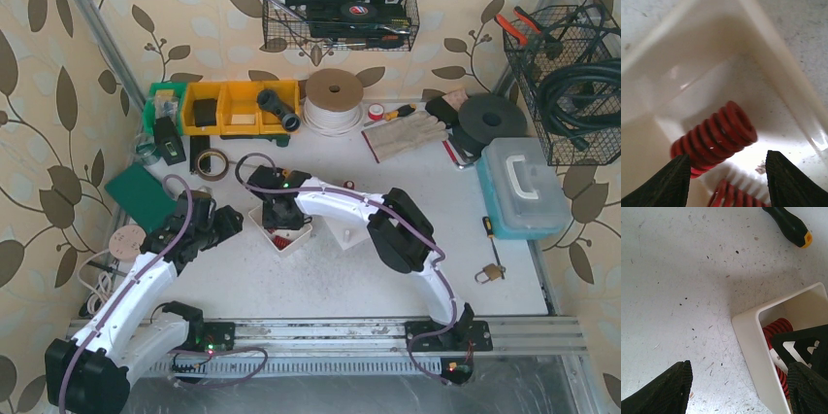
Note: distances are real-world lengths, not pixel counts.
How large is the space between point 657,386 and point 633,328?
0.435 ft

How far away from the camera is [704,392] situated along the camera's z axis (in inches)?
7.91

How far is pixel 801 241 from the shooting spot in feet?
0.837

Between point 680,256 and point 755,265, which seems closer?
point 680,256

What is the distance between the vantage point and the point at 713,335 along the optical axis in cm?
21.0

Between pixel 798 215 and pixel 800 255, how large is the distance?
0.074 m

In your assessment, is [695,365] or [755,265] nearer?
[695,365]

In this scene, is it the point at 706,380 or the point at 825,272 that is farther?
the point at 825,272

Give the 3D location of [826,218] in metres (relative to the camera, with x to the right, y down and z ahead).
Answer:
(0.204, -0.185, 0.317)

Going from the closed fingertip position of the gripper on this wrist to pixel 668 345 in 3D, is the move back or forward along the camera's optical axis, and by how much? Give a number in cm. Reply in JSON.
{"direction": "forward", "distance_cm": 9.6}

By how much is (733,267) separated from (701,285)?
5.2 centimetres

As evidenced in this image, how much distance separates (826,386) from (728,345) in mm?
162

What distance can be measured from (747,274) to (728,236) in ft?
0.186

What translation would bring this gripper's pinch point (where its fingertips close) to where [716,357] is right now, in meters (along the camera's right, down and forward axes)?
(-0.019, 0.023, 0.115)

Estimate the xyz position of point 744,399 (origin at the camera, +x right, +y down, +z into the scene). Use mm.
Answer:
(27, 119, 221)

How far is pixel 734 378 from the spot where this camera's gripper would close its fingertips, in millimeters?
134

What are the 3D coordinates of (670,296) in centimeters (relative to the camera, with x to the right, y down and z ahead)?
(-6.0, -1.6, 19.5)

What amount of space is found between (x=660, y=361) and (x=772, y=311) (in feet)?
0.532

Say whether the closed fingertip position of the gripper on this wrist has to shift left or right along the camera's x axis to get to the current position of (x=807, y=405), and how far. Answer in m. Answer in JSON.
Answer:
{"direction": "right", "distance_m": 0.026}

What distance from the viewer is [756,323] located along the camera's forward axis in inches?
6.37

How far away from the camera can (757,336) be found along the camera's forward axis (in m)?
0.168

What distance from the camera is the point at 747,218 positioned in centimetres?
24.3

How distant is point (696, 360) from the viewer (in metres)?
0.200

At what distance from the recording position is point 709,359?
20.6 cm

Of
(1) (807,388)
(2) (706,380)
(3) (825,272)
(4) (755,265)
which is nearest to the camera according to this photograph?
(1) (807,388)

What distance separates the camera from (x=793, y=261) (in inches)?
10.74

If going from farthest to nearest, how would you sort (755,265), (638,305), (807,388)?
(755,265) → (638,305) → (807,388)
